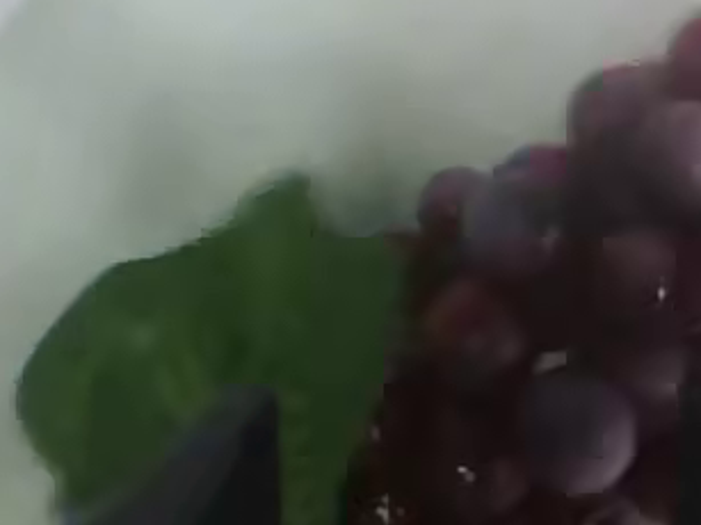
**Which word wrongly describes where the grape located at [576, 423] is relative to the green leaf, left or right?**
left

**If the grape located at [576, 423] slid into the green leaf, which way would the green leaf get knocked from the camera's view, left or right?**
left

